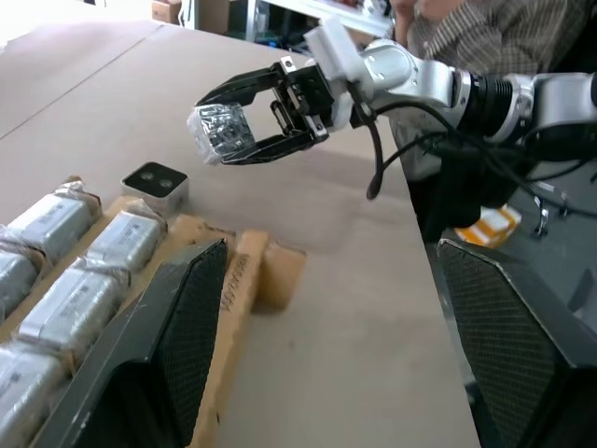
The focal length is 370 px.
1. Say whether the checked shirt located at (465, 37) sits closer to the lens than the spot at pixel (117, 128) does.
Nope.
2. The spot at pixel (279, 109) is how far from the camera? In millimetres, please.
299 millimetres.
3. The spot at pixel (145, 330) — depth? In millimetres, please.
62 millimetres.
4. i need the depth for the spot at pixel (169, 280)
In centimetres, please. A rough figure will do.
7 centimetres.
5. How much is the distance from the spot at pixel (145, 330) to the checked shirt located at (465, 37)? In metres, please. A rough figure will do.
0.99 metres.
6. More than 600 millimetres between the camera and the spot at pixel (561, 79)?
Nope.
